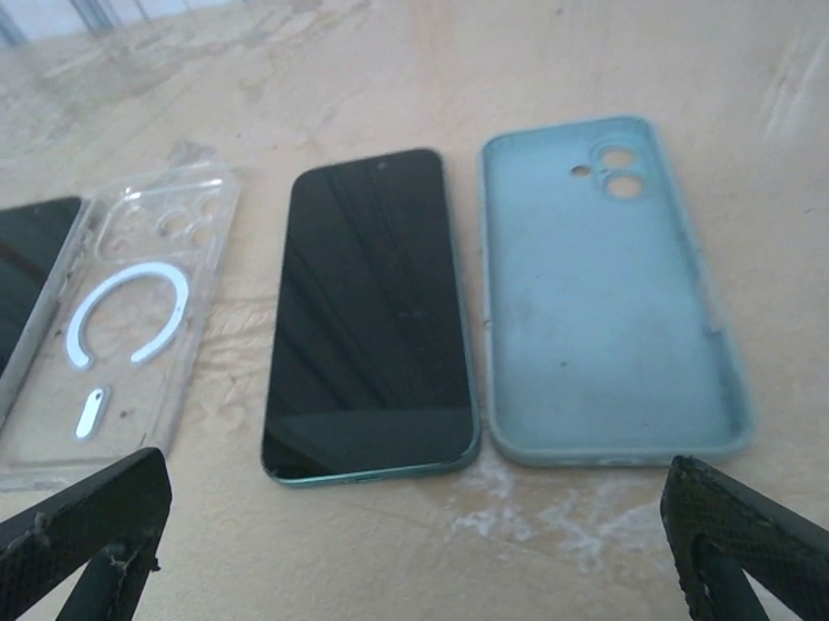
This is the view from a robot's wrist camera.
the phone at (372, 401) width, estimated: 0.070 metres.
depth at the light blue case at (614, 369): 0.166 metres.
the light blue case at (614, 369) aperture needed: 0.079 metres.
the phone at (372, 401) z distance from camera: 0.167 metres.
